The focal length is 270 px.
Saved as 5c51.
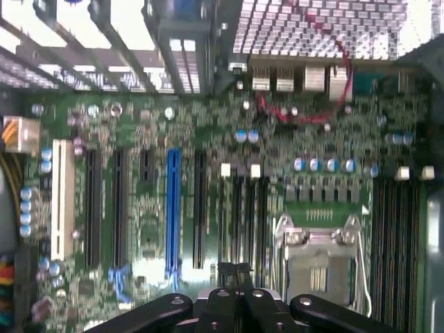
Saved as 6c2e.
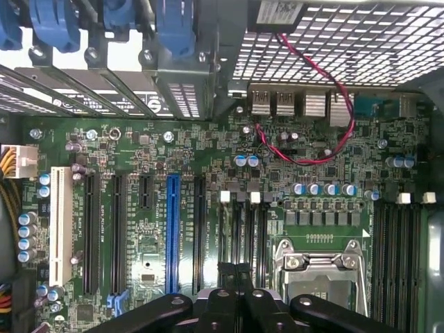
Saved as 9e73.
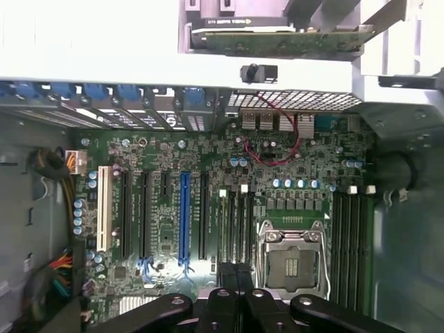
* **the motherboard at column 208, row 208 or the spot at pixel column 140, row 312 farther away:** motherboard at column 208, row 208
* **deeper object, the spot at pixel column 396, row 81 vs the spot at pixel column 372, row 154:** spot at pixel column 372, row 154
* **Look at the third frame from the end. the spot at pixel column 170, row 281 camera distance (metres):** 0.213
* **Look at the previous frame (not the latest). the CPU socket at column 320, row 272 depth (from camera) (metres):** 0.211
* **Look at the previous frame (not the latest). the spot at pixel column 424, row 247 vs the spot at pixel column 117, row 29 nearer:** spot at pixel column 117, row 29
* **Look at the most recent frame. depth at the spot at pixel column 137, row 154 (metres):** 0.288
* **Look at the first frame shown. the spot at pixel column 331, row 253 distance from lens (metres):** 0.214
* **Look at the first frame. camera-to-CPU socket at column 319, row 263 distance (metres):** 0.217
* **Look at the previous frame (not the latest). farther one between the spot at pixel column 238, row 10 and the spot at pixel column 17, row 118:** spot at pixel column 17, row 118
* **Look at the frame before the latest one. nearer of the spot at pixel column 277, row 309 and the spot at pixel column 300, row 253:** spot at pixel column 277, row 309
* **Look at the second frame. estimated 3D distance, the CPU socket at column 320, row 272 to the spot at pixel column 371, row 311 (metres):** 0.058
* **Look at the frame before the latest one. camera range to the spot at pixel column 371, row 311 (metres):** 0.219
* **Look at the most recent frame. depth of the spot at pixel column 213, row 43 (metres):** 0.245
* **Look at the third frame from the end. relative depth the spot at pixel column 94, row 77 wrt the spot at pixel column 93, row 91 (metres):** -0.028
